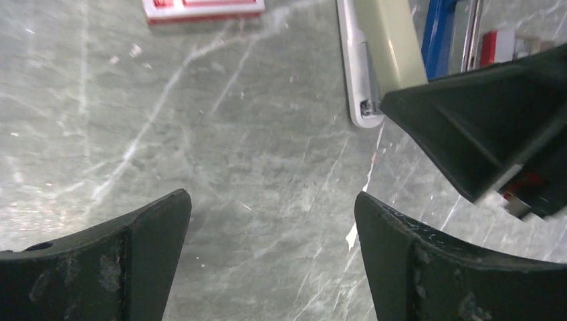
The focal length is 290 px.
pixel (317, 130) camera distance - 0.223 m.
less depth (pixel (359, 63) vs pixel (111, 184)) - Pixel (111, 184).
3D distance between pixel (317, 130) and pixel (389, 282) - 0.141 m.
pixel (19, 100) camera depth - 0.150 m.
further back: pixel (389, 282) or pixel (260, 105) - Pixel (260, 105).
